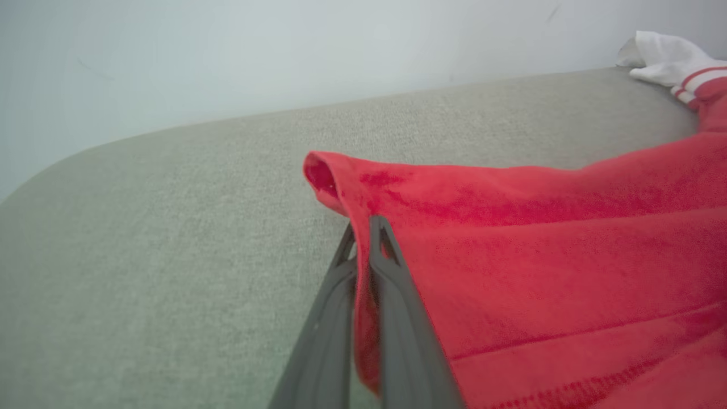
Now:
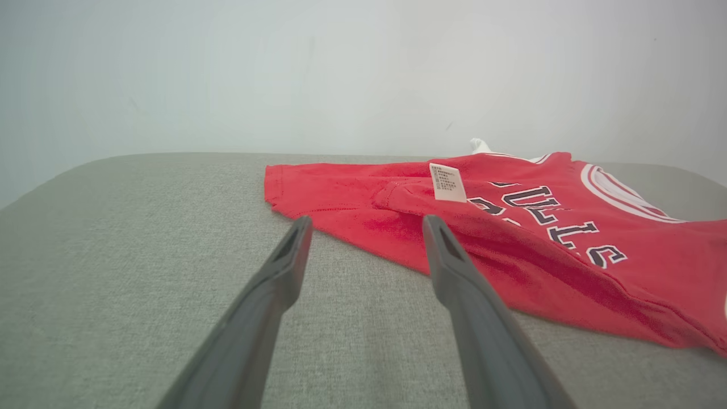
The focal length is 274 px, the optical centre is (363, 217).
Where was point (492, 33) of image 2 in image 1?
out of view
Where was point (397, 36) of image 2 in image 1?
out of view
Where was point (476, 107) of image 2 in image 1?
out of view
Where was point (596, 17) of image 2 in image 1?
out of view
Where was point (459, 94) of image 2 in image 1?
out of view
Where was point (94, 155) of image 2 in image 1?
[71, 145]
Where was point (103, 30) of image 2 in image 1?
out of view
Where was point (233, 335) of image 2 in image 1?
on the gripper
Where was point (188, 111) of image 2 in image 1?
[157, 58]
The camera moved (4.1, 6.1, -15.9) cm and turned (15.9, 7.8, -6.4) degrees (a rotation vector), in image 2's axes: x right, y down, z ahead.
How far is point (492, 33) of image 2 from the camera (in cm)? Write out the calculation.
Match in image 1: out of view, so can't triangulate
Depth ≈ 47.8 cm
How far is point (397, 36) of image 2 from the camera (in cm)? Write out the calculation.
Match in image 1: out of view, so can't triangulate
Depth ≈ 46.6 cm
